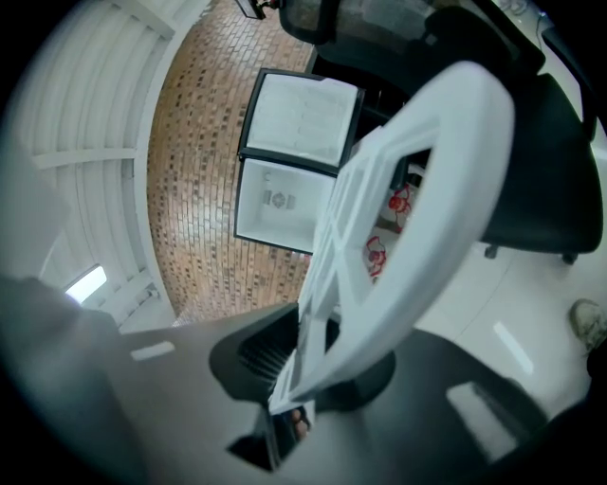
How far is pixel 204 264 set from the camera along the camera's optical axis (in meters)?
1.192

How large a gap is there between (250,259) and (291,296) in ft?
1.734

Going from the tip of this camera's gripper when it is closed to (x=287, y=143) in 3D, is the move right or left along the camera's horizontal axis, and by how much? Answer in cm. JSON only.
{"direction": "left", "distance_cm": 6.3}

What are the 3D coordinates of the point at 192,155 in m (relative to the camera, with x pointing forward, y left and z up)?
(0.827, 0.867, 0.639)

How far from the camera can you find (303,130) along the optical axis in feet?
1.528

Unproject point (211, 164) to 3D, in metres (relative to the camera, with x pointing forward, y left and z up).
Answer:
(0.861, 0.692, 0.549)

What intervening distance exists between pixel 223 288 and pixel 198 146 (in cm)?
129.0

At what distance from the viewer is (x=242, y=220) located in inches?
26.78

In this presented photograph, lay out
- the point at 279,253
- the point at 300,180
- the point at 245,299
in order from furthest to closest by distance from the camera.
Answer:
1. the point at 245,299
2. the point at 279,253
3. the point at 300,180

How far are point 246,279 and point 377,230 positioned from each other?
114.9cm

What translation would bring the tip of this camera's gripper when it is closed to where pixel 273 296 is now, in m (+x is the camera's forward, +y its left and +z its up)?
(1.207, 0.307, -0.504)

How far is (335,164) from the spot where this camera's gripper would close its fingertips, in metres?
0.545

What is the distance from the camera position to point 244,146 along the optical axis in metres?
0.484

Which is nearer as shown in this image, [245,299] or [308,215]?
[308,215]

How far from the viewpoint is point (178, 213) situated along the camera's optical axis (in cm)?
100.1

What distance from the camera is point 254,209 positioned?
0.793m

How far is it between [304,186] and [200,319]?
2.159 metres

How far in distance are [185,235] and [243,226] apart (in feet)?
2.817

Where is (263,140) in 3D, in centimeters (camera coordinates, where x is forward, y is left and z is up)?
(48.0, 16.6, 38.5)

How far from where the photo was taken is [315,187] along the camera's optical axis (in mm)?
776

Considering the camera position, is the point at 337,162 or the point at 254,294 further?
the point at 254,294

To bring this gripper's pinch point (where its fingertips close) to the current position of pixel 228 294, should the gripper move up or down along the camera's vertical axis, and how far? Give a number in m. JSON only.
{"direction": "down", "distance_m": 0.513}

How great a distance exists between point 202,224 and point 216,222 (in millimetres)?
152

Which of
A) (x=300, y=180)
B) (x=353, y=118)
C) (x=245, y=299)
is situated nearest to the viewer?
(x=353, y=118)

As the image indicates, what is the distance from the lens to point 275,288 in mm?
1270

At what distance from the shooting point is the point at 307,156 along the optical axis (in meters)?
0.503

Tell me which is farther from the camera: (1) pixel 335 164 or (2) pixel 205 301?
(2) pixel 205 301
